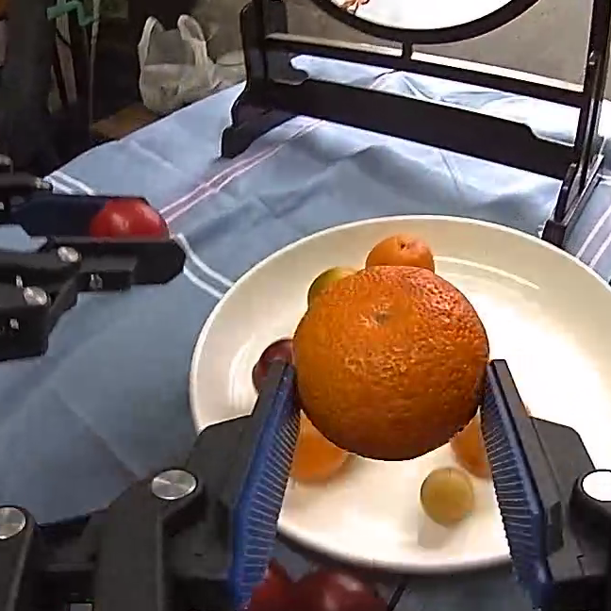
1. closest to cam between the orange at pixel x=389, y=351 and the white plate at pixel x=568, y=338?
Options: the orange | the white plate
the orange
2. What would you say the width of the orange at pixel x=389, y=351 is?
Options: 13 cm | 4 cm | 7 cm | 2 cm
4 cm
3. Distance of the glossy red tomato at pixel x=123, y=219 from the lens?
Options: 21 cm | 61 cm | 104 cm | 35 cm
21 cm
